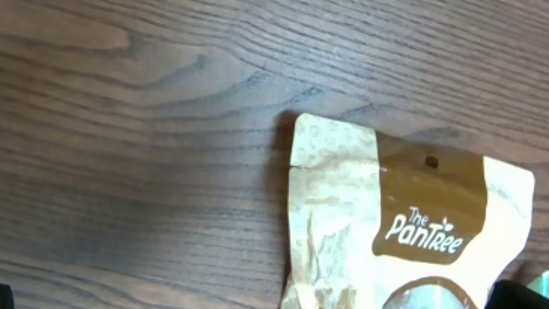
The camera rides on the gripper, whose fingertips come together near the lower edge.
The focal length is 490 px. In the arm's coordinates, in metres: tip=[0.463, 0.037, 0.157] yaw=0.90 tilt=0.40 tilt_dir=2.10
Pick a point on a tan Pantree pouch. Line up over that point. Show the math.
Tan Pantree pouch: pixel (411, 211)
Where the gripper would land: (191, 168)
Offset right in the picture: about 0.103 m
Offset up in the picture: about -0.016 m
Picture right, in the arm's axes = (cos(yaw), sin(yaw)) = (cos(0.90), sin(0.90)) = (0.622, 0.783)
Picture up, in the arm's axes = (-sin(yaw), cos(yaw)) = (-0.783, 0.622)
Move = offset right * picture right + offset up * picture up = 0.103 * (0.622, 0.783) + (-0.016) * (-0.783, 0.622) = (0.077, 0.071) m
Target = tip + move = (0.463, 0.037) + (0.077, 0.071) = (0.540, 0.108) m
Length of the move = sqrt(0.077^2 + 0.071^2) = 0.105 m
Already lined up (within 0.02 m)? 0.105 >= 0.02, so no
